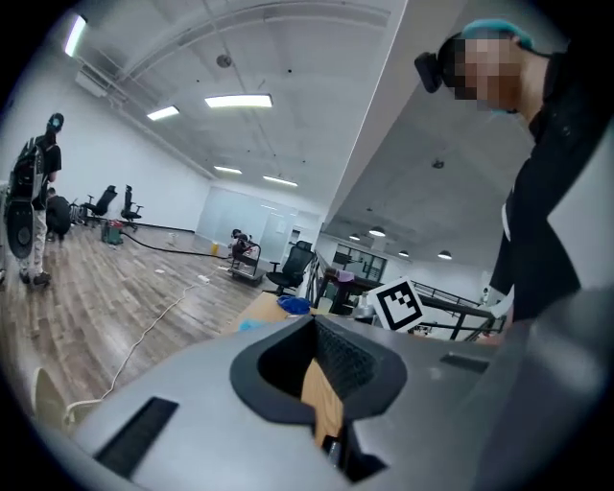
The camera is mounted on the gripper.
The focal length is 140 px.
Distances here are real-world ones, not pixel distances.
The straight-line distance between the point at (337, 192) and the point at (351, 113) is 5.5 feet.
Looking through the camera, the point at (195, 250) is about 11.1 feet away.
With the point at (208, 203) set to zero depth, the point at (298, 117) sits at -9.0 feet.
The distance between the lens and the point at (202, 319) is 4.1 feet.
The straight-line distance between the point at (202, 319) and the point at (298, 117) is 13.2 feet.
